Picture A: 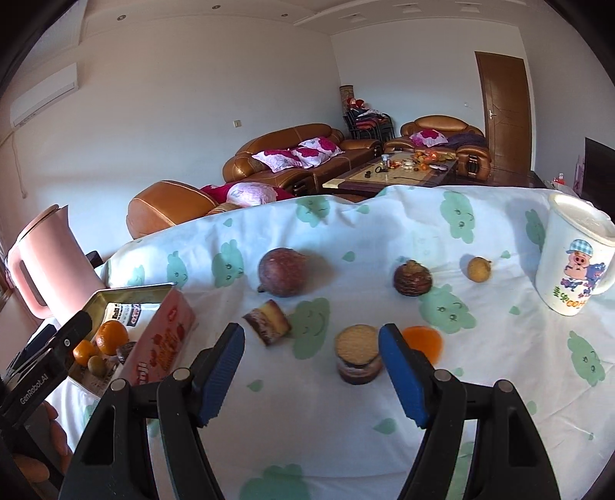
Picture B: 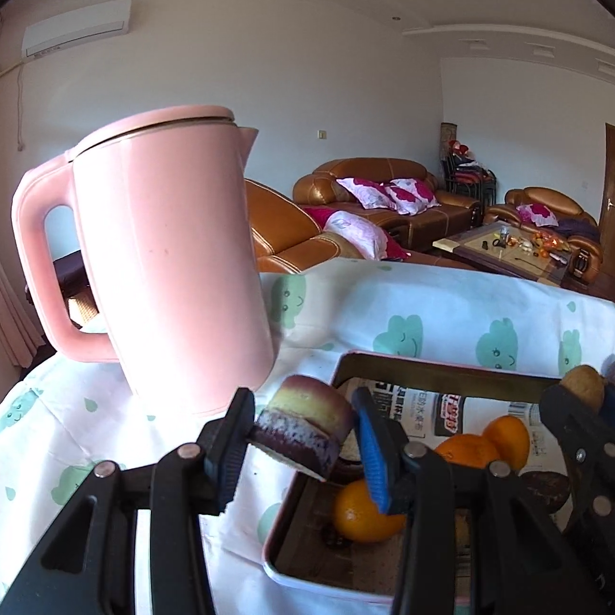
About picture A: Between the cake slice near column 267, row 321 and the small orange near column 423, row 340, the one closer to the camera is the small orange.
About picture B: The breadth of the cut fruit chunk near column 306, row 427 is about 3.0 cm.
